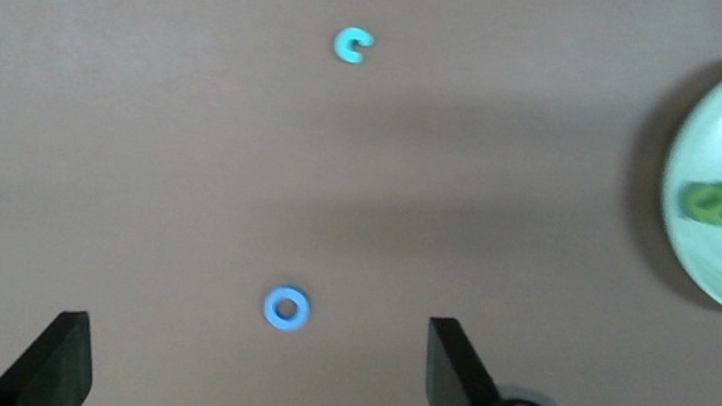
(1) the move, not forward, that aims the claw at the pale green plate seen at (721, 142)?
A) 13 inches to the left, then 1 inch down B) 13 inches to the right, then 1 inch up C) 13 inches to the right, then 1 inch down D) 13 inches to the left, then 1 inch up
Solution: B
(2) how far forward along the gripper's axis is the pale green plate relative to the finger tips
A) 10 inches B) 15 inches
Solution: A
